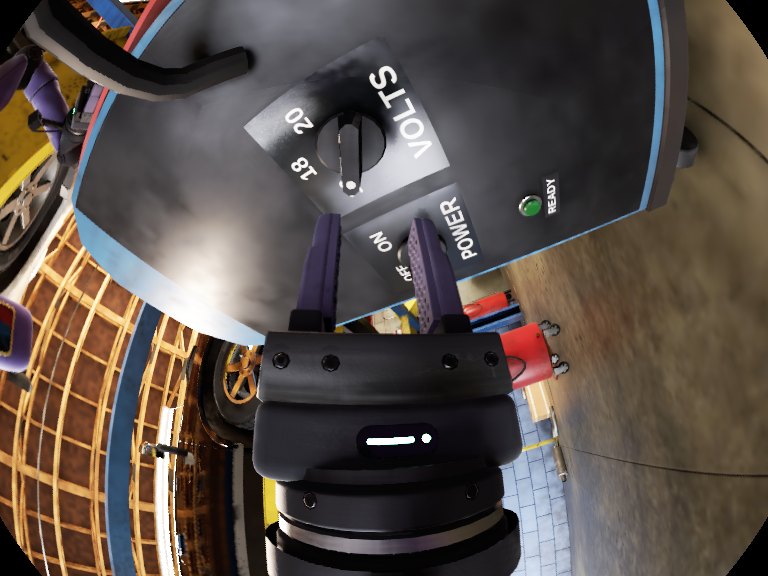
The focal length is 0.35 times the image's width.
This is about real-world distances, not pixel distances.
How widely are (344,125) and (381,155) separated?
1.62 inches

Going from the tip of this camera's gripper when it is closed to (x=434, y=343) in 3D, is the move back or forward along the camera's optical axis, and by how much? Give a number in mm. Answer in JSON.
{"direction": "back", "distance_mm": 55}

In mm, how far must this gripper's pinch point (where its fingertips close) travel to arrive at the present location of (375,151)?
54

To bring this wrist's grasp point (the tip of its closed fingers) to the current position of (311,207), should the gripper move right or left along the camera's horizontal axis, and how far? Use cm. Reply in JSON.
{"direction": "left", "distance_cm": 4.8}

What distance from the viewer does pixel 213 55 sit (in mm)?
79

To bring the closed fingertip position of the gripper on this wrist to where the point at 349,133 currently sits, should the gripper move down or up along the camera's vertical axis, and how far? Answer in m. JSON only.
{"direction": "up", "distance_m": 0.045}

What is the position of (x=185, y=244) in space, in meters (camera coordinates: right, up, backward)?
(-0.176, 0.039, -0.192)

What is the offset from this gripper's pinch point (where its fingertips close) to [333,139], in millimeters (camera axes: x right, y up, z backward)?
(-25, 55, -8)

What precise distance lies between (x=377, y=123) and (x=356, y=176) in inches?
1.36

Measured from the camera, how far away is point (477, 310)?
365.3 centimetres

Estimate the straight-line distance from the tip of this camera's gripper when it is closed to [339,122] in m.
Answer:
0.059

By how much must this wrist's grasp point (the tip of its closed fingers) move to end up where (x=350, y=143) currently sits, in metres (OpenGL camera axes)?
(-0.012, 0.041, 0.010)

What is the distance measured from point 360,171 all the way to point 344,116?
0.108 feet

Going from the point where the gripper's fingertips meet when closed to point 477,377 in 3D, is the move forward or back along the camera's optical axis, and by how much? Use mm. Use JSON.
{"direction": "back", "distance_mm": 60}

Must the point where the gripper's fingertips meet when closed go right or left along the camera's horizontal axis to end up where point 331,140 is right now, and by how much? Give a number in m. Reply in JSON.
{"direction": "left", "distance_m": 0.026}

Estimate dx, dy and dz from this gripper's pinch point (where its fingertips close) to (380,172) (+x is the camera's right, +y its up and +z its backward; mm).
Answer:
(2, 47, -38)

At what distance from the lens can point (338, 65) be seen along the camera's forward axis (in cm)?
10.6

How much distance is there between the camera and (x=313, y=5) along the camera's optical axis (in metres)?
0.077

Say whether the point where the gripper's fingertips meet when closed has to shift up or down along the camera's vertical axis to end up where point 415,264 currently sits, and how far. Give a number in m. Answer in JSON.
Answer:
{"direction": "down", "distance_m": 0.019}

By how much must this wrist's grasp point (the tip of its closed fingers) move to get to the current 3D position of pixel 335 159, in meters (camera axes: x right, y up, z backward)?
(-0.025, 0.048, -0.019)
